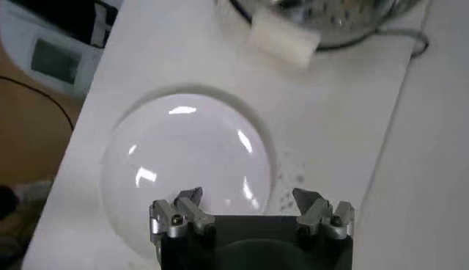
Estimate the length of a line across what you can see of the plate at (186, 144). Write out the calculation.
Real span ≈ 30.9 cm
Edges: (101, 198), (259, 135)
Span in pixels = √((259 - 101)² + (198 - 135)²) = 170 px
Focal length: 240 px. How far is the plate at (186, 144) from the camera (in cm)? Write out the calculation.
Distance from the camera = focal length × real span / span in pixels = 240 × 30.9 / 170 = 43.6 cm
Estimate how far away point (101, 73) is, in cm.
45.0
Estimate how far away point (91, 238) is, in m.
0.448
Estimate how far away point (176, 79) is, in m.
0.465
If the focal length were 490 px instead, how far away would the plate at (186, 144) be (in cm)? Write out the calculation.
Distance from the camera = focal length × real span / span in pixels = 490 × 30.9 / 170 = 89.1 cm
